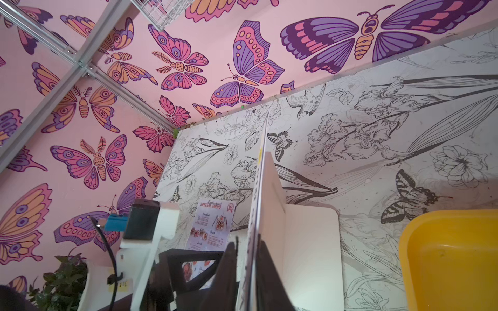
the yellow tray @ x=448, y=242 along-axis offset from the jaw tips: 9.2 cm
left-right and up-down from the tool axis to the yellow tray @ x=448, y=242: Right by 26.1 cm, then down by 10.8 cm
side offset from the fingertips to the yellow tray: Right by 26.1 cm
